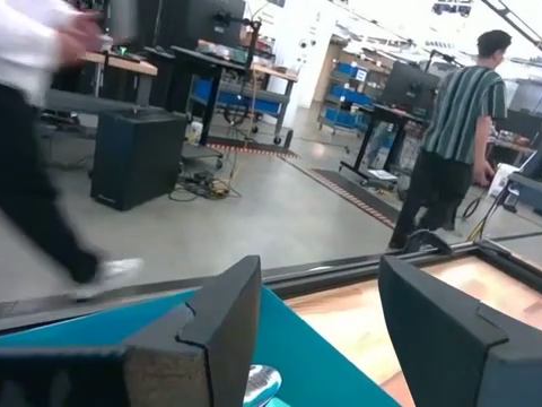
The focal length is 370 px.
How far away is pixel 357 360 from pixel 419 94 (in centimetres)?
436.6

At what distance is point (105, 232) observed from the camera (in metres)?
1.992

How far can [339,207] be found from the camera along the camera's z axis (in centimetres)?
343.0

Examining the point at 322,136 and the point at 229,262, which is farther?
the point at 322,136

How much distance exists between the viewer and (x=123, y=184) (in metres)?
2.173

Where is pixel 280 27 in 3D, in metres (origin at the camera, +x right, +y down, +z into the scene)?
(0.141, -2.495, 5.203)

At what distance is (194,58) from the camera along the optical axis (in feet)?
10.135

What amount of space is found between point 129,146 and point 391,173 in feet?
11.335

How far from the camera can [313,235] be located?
8.897 feet

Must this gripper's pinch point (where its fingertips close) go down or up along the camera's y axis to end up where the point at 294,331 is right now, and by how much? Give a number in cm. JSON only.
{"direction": "down", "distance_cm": 7.9}

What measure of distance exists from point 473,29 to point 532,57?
811 mm

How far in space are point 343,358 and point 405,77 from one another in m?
4.405

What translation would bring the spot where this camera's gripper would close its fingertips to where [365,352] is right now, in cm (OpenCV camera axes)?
(8.2, 13.2, 25.9)

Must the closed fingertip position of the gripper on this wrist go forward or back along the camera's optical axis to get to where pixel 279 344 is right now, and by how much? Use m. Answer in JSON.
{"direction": "forward", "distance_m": 0.180}

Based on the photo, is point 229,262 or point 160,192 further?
point 160,192

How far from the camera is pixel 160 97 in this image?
3.105m

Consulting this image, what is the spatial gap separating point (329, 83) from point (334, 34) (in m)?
0.685

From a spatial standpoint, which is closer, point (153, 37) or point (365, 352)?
point (365, 352)

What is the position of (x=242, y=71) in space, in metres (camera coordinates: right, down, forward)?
(-0.254, -1.174, 3.289)

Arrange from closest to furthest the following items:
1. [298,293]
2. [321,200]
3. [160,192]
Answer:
[298,293] < [160,192] < [321,200]

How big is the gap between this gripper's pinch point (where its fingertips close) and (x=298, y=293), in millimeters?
337

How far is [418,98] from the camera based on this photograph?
416.6cm

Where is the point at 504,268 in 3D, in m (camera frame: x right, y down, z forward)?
(0.455, 0.127, 0.687)

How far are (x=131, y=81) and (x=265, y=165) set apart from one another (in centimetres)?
176.6

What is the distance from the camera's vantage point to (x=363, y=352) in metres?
0.367

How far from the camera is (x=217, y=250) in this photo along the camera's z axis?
7.023 feet

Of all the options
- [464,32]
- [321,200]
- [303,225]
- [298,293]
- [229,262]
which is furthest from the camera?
[464,32]
